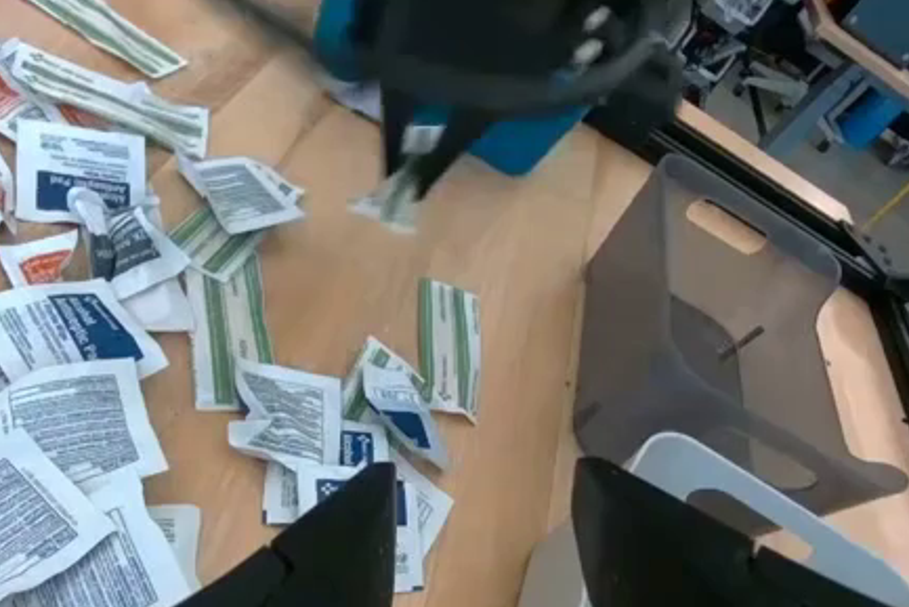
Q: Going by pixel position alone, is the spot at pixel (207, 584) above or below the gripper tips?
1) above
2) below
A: 2) below
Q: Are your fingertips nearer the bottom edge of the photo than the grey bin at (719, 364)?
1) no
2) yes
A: 2) yes
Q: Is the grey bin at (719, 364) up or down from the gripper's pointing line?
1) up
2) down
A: 2) down
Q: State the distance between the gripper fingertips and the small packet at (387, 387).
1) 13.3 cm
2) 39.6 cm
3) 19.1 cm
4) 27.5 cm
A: 3) 19.1 cm
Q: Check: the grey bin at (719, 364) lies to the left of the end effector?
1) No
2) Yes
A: 1) No
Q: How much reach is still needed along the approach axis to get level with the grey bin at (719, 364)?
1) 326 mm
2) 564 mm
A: 1) 326 mm
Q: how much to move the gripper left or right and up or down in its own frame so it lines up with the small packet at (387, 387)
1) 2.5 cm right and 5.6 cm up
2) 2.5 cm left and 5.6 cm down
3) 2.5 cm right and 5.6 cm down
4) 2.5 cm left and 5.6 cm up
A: 2) 2.5 cm left and 5.6 cm down
